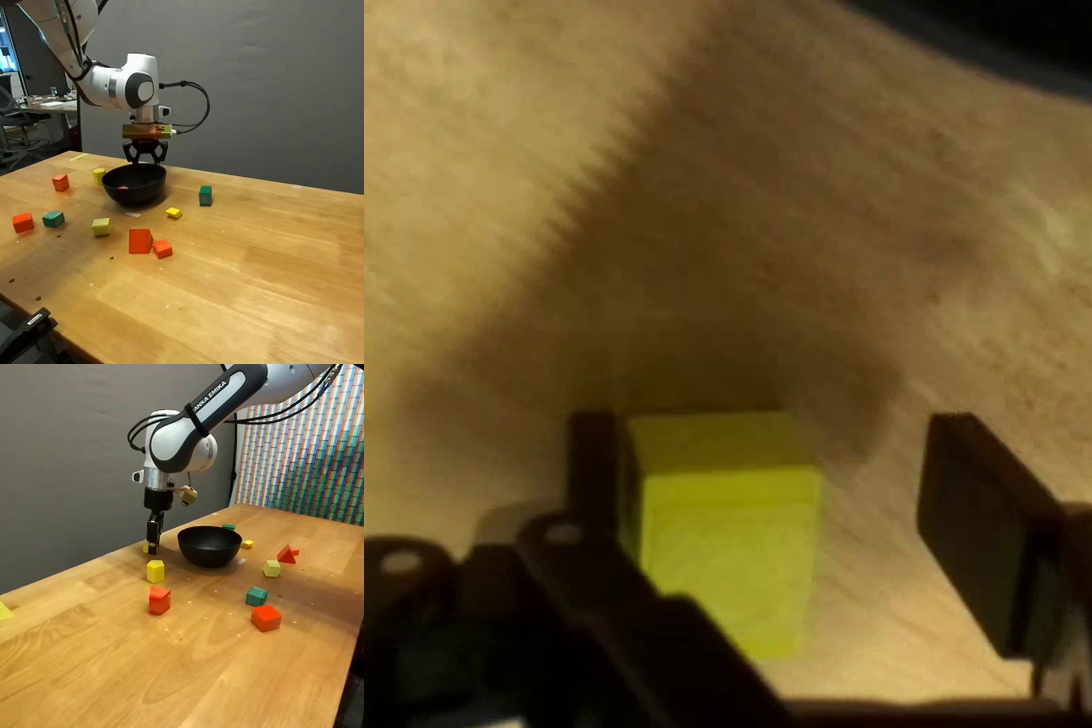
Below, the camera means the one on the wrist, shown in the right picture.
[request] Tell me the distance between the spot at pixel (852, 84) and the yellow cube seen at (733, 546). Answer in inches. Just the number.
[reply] 2.8
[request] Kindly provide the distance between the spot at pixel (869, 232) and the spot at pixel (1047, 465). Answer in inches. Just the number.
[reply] 2.3
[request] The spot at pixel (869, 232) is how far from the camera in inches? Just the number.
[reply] 6.4
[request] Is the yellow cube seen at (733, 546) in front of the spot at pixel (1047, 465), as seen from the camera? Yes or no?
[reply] Yes
